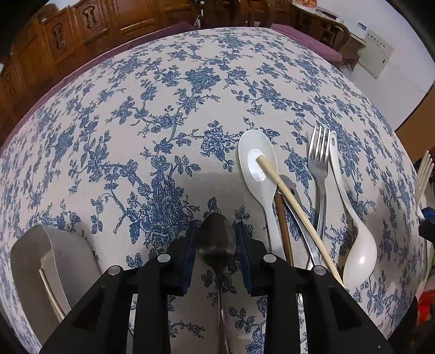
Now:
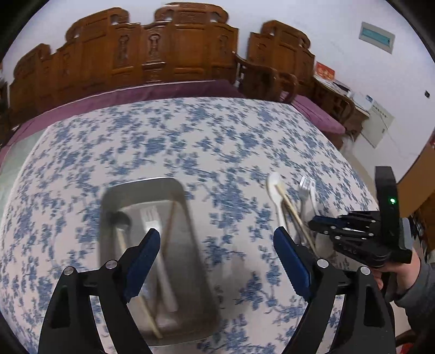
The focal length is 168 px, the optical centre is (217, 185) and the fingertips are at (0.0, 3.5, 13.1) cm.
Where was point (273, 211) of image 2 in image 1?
[258, 224]
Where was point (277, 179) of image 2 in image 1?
[260, 142]
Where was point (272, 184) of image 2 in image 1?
[249, 156]
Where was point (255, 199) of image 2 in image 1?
[214, 203]
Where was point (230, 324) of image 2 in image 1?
out of view
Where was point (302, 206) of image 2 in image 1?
[317, 192]
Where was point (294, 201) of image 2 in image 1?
[301, 185]
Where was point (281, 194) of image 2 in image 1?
[271, 176]
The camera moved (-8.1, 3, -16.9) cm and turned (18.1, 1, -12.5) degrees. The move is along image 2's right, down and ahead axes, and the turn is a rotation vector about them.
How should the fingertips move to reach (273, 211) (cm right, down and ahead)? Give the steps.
In image 1: (258, 224)
Lens distortion: small
Corrected for the turn = (258, 224) rotated by (-18.1, -1, 12.5) degrees = (244, 295)
Disparity in y = 295 - 211 = 84 px
Pixels from centre = 295 - 185 = 110 px
Depth = (focal length · move down - pixels from centre · move ahead) / disparity = (168 · 3 - 110 · (-16.9)) / 84 = (504 - (-1859)) / 84 = 2363 / 84 = 28.1 cm
Right of the camera ≈ 9.9 cm
Down from the camera ≈ 4.7 cm
Offset = (right, down, depth) - fingertips = (9.9, 4.7, 28.1) - (0.0, 3.5, 13.1) = (9.9, 1.2, 15.0) cm
If I closed now, would that point be between the fingertips? no
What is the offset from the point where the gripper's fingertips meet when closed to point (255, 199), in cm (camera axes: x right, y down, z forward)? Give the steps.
In image 1: (214, 203)
Lens distortion: small
Corrected for the turn = (214, 203) rotated by (-18.1, -1, 12.5) degrees = (200, 259)
Disparity in y = 259 - 199 = 60 px
Pixels from centre = 259 - 185 = 74 px
Depth = (focal length · move down - pixels from centre · move ahead) / disparity = (168 · 3 - 74 · (-16.9)) / 60 = (504 - (-1250.6)) / 60 = 1754.6 / 60 = 29.2 cm
Right of the camera ≈ 6.8 cm
Down from the camera ≈ 2.6 cm
Offset = (right, down, depth) - fingertips = (6.8, 2.6, 29.2) - (0.0, 3.5, 13.1) = (6.8, -0.9, 16.1) cm
If I closed now, would that point be between the fingertips? no
